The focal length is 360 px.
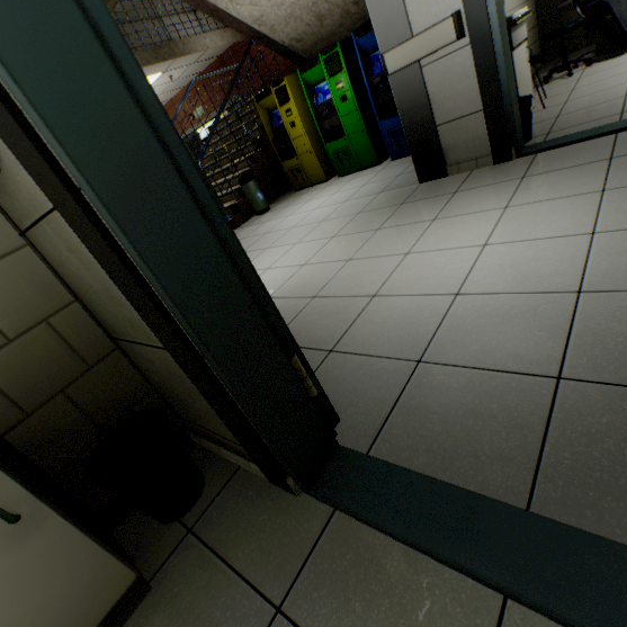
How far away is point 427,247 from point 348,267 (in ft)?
1.91

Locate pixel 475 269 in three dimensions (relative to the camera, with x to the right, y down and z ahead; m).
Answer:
(0.88, -0.24, 1.97)

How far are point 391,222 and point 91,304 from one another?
245 cm

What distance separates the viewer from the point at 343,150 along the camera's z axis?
5380 millimetres

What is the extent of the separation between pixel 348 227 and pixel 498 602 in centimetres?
304

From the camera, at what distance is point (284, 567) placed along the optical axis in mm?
1086

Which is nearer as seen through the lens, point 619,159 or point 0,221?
point 0,221

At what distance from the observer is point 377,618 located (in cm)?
89

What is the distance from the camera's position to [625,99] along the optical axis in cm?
315

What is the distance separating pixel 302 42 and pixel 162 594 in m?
6.68

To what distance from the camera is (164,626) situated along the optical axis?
1090 mm

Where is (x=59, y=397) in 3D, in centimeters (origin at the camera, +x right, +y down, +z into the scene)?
(-98, 32, 137)

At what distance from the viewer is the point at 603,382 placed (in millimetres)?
1148

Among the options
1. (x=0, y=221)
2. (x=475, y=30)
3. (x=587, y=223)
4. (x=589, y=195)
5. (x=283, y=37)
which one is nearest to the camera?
(x=0, y=221)

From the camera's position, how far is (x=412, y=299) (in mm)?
1983

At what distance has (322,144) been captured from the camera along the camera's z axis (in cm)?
582

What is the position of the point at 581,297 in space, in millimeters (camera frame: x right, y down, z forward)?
(1081, -65, 1479)

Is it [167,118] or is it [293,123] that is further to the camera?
[293,123]

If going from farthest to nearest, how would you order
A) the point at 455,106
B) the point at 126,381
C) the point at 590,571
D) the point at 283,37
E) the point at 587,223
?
the point at 283,37
the point at 455,106
the point at 587,223
the point at 126,381
the point at 590,571

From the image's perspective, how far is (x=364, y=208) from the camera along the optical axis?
3786 millimetres

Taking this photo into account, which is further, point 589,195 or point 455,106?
point 455,106

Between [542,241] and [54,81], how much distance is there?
2109 mm

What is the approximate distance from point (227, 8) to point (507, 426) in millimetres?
5954
